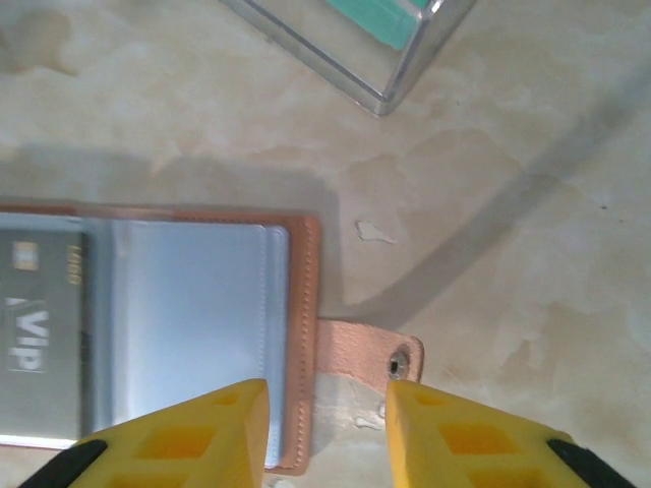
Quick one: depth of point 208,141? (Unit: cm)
It's roughly 16 centimetres from the lens.
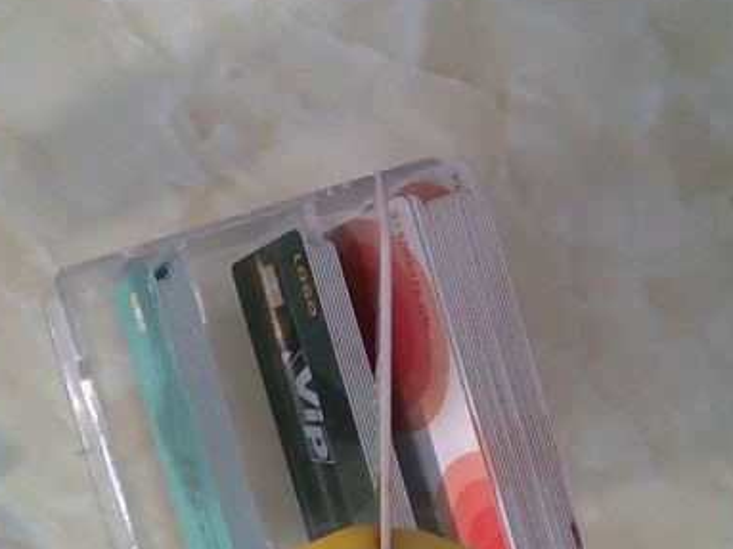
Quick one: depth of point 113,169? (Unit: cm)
It's roughly 24 centimetres from the lens.
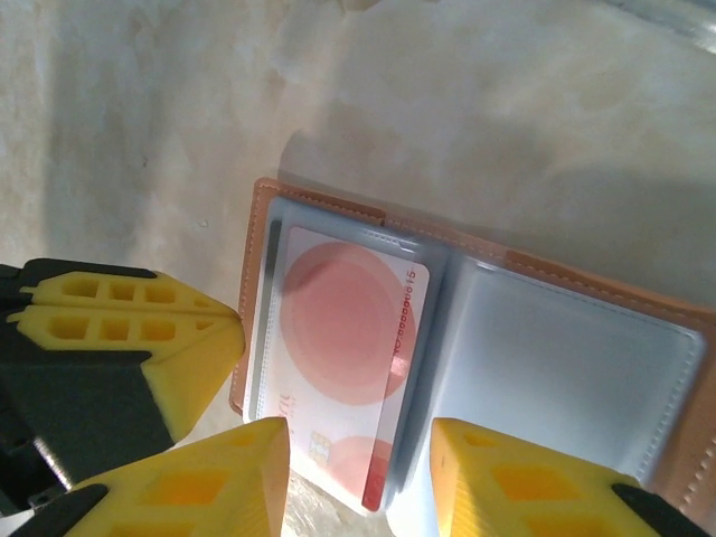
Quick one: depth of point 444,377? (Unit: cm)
It's roughly 13 centimetres from the lens.
